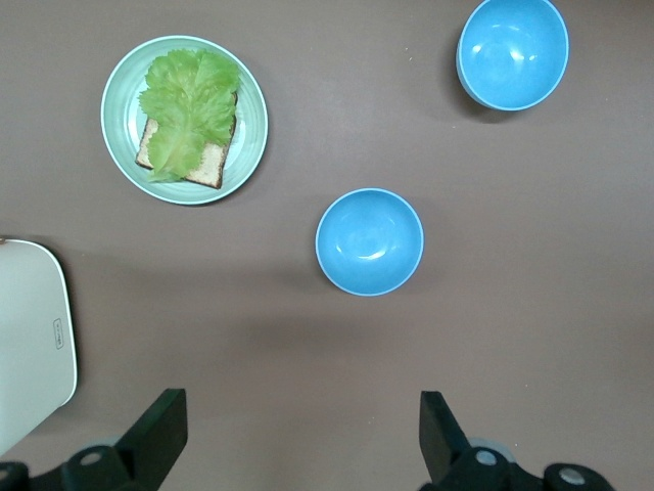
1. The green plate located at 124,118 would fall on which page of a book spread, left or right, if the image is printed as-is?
left
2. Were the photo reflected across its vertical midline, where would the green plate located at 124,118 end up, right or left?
right
